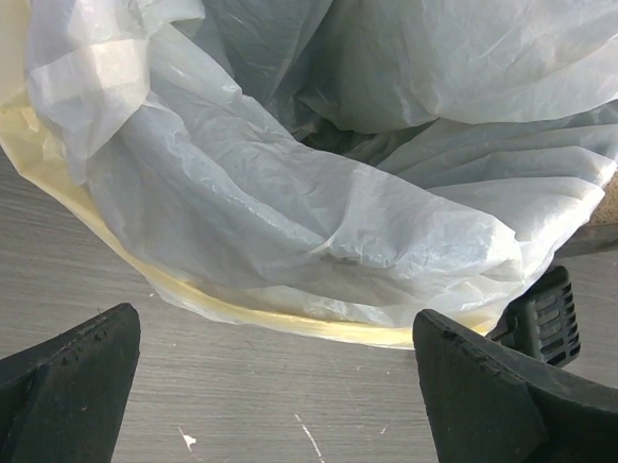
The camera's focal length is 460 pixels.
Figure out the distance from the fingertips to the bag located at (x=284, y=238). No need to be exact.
3 centimetres
